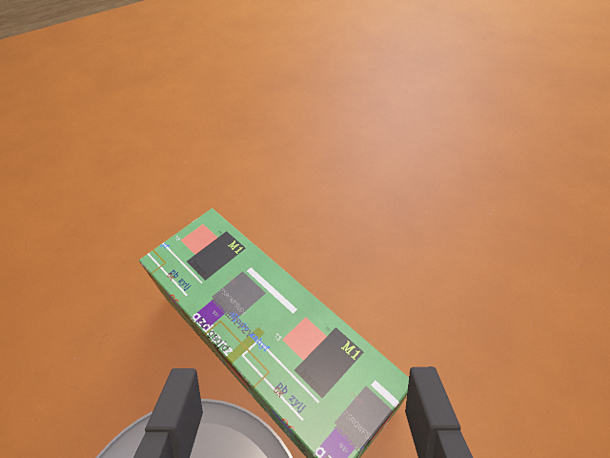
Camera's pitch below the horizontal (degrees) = 53 degrees
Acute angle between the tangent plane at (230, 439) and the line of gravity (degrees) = 90 degrees
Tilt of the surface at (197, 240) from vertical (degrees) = 90 degrees
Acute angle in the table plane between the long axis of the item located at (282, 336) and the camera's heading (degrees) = 42 degrees
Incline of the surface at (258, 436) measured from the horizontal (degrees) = 26 degrees
